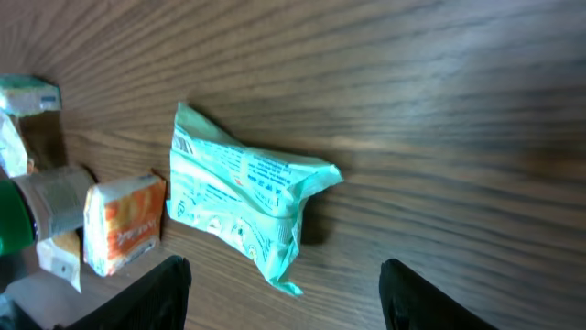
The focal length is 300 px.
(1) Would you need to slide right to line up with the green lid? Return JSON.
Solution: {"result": false}
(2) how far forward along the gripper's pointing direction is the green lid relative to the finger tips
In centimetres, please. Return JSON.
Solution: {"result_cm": 13.5}
